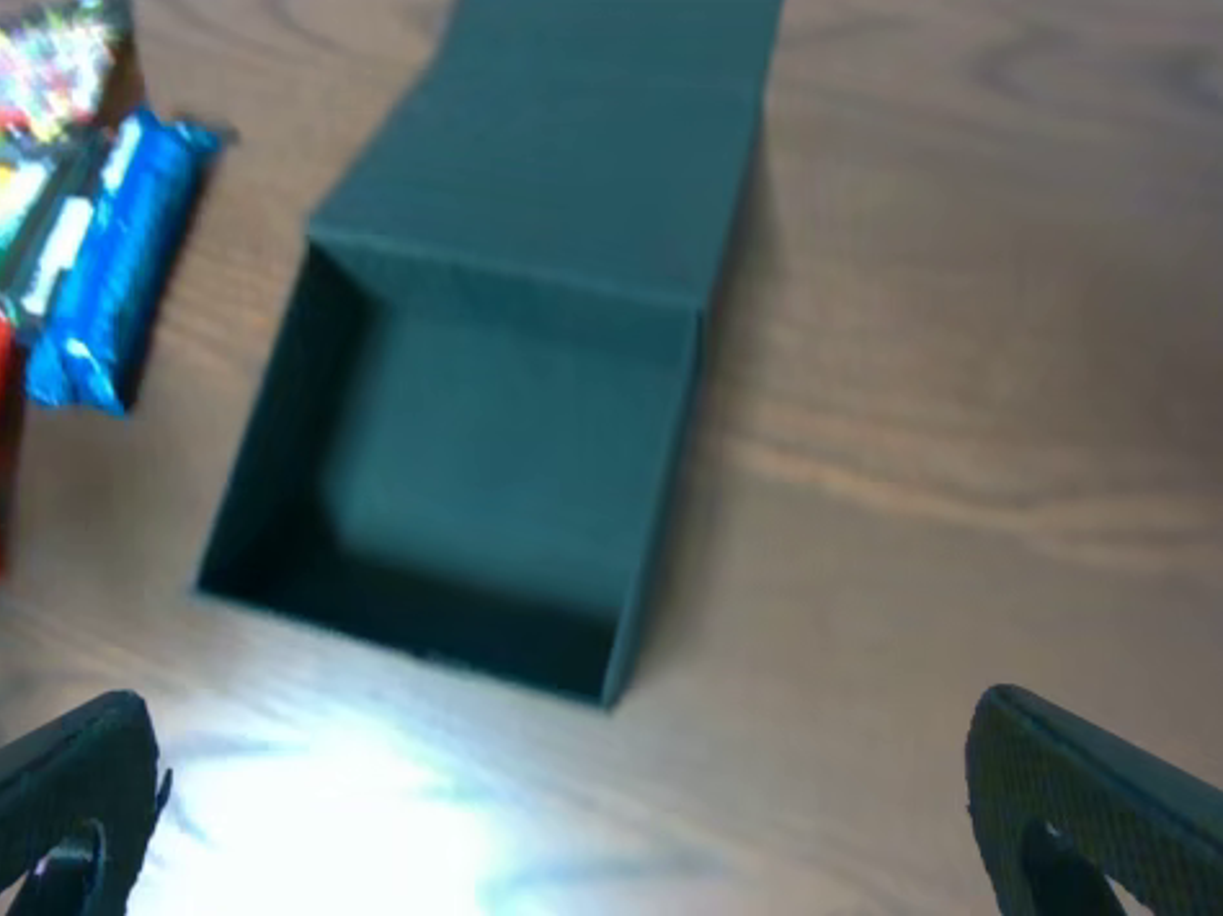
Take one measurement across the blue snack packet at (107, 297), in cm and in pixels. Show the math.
Actual size ≈ 17.5 cm
Opposite edges: (70, 403), (170, 124)
Size in pixels = sqrt((170 - 70)^2 + (403 - 124)^2) = 296 px
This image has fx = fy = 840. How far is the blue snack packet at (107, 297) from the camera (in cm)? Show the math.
Distance from the camera = focal length * actual size / size in pixels = 840 * 17.5 / 296 = 49.7 cm
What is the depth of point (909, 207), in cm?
44.7
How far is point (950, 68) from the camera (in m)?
0.462
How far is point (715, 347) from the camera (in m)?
0.446
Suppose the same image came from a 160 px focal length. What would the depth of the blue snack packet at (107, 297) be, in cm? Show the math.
Distance from the camera = focal length * actual size / size in pixels = 160 * 17.5 / 296 = 9.5 cm
